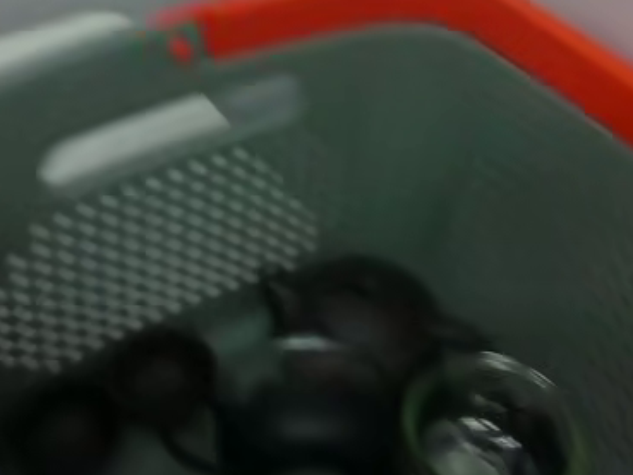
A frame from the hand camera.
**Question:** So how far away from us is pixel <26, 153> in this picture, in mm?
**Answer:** 358

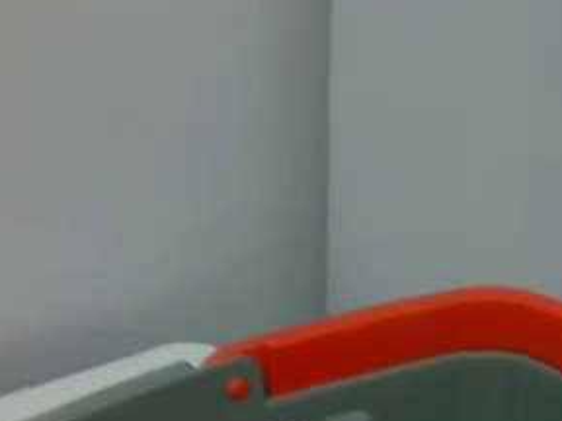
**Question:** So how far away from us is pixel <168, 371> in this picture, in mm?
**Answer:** 409

